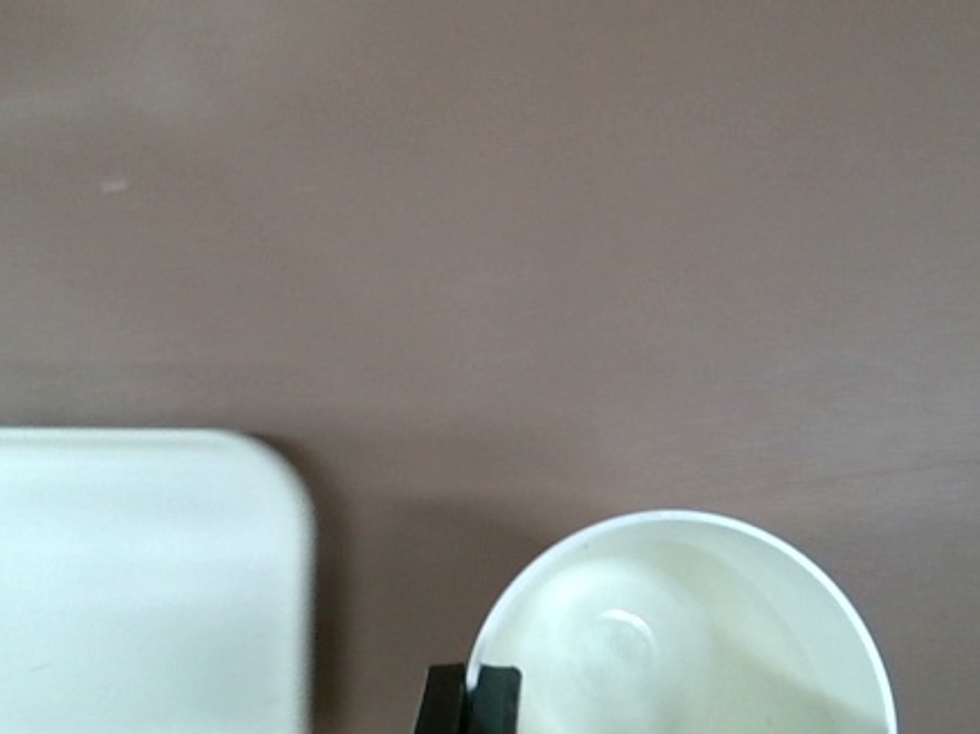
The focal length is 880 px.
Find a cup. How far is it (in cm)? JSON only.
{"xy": [701, 663], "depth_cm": 20.1}
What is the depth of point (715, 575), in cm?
18.8
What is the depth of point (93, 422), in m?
0.283
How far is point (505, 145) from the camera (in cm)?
28.7
